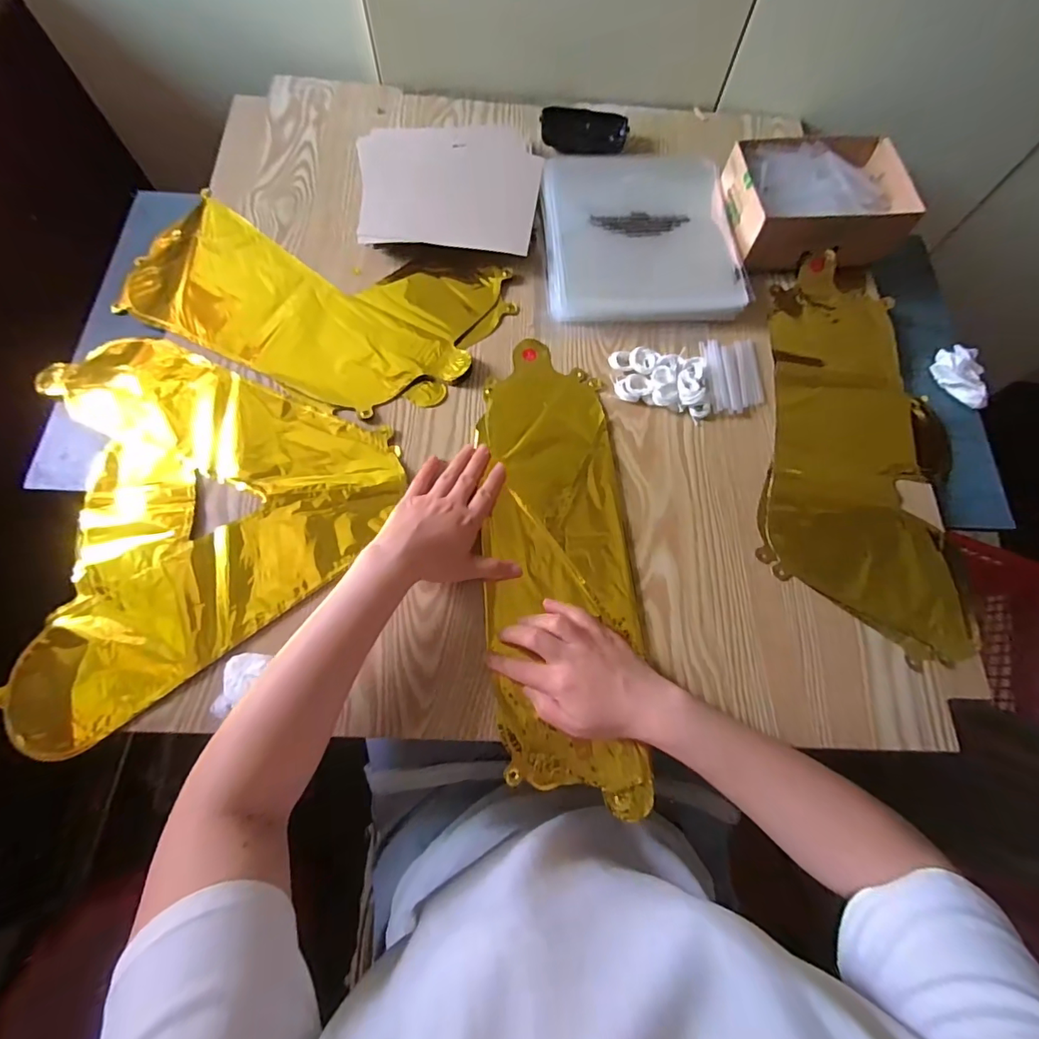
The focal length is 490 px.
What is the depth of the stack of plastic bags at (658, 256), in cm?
56.6
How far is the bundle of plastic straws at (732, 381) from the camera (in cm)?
51.9
